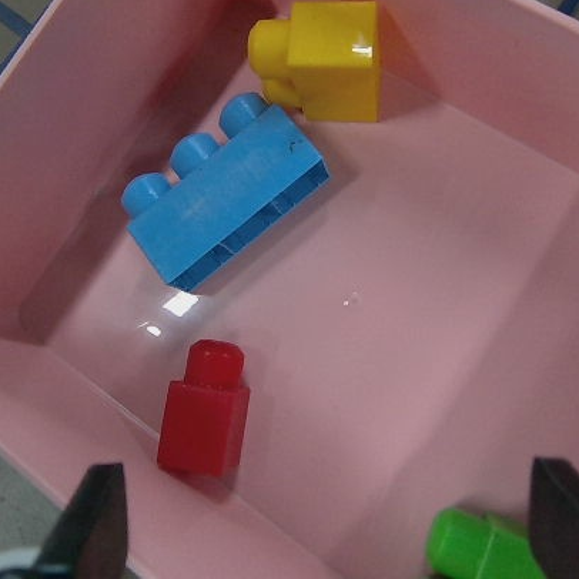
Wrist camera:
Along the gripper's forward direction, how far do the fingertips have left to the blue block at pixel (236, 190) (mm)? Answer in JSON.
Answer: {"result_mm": 163}
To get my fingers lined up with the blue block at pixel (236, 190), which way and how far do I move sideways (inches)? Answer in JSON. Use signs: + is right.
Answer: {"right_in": -1.2}
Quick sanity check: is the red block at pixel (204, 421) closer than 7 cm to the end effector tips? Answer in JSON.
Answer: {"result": false}
